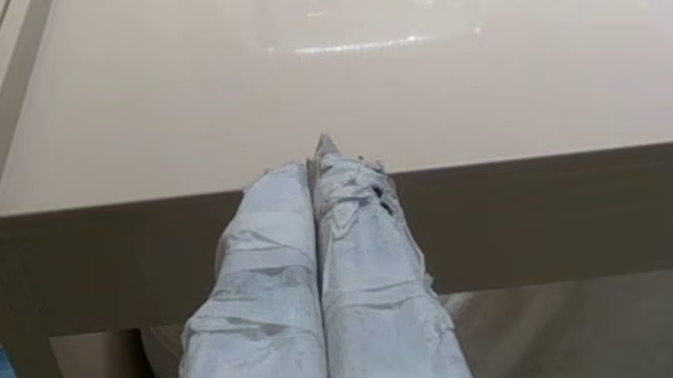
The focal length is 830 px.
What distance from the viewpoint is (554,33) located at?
0.52 metres

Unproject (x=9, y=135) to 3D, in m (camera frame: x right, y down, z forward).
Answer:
(-0.188, -0.031, 0.456)

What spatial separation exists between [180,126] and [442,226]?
15.5cm

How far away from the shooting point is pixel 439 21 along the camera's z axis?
1.784ft

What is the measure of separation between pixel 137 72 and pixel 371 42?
147mm

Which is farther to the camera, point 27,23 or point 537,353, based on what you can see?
point 537,353

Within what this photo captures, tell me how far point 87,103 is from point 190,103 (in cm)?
6.4

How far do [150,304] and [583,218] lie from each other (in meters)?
0.24

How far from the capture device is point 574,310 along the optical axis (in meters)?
0.67

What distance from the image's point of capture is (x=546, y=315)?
0.67m

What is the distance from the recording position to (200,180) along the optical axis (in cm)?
42.0

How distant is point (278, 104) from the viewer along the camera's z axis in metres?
0.47

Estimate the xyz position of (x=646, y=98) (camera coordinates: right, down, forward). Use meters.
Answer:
(0.164, -0.048, 0.463)

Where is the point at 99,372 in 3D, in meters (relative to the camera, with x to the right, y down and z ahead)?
(-0.176, 0.135, 0.586)

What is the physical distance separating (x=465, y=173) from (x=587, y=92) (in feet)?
0.31

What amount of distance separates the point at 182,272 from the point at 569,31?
0.28 m

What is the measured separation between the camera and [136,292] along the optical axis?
1.481 feet

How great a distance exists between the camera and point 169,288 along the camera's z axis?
453mm

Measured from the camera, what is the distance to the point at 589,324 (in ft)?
2.24
